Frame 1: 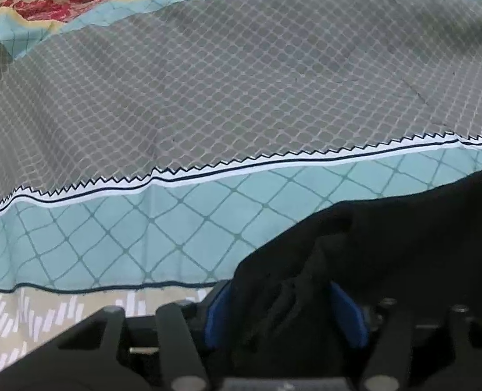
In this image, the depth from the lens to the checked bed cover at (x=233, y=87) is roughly 25.8 cm.
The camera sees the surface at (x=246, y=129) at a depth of 22.9 cm.
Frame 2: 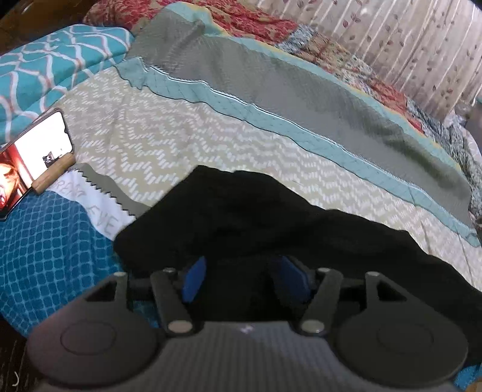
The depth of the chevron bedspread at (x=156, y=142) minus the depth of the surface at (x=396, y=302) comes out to 23.4 cm.
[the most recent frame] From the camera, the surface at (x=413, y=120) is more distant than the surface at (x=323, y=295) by 59.9 cm.
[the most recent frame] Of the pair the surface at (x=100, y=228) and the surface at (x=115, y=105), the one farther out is the surface at (x=115, y=105).
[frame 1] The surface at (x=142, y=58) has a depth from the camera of 27.9 cm.
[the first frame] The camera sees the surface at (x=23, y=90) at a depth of 27.7 cm.
